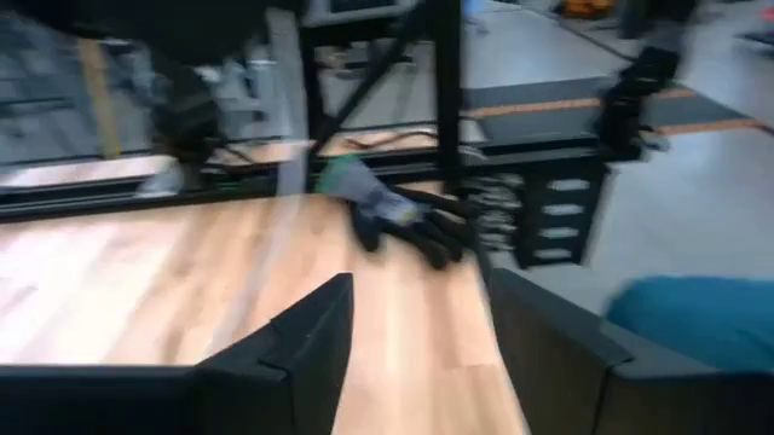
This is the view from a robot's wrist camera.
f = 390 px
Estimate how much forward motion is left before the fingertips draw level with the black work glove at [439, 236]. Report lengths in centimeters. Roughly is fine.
31 cm.

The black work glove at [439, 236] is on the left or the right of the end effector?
Right.

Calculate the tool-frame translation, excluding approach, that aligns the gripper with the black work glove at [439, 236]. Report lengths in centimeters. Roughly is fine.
4 cm right, then 11 cm down.

